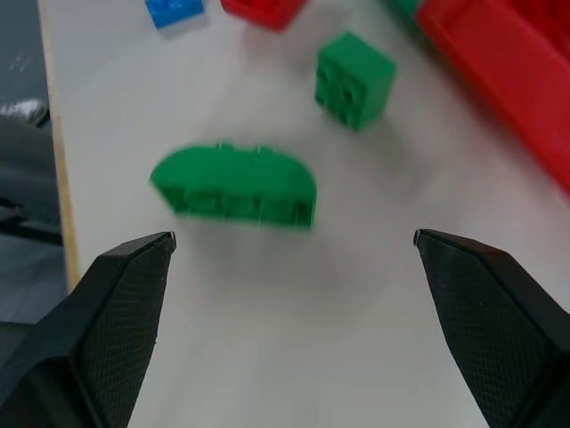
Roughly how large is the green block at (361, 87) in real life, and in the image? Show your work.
Real size ≈ 3.9 cm
Endpoints: (319, 58), (385, 104)
Apparent size = √((385 - 319)² + (104 - 58)²) = 80 px
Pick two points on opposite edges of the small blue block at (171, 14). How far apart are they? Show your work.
Real size ≈ 2.8 cm
Endpoints: (150, 14), (197, 14)
Apparent size = 197 - 150 = 47 px
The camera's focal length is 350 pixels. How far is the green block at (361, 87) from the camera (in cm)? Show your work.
Distance from the camera = focal length × real size / apparent size = 350 × 3.9 / 80 = 17.1 cm
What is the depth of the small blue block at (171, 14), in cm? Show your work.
Distance from the camera = focal length × real size / apparent size = 350 × 2.8 / 47 = 20.9 cm
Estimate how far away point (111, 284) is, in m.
0.066
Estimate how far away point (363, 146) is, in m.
0.174
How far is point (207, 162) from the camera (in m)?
0.142
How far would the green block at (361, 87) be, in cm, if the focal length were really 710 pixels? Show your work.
Distance from the camera = focal length × real size / apparent size = 710 × 3.9 / 80 = 34.6 cm
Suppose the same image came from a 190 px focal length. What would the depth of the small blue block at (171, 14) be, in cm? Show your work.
Distance from the camera = focal length × real size / apparent size = 190 × 2.8 / 47 = 11.3 cm
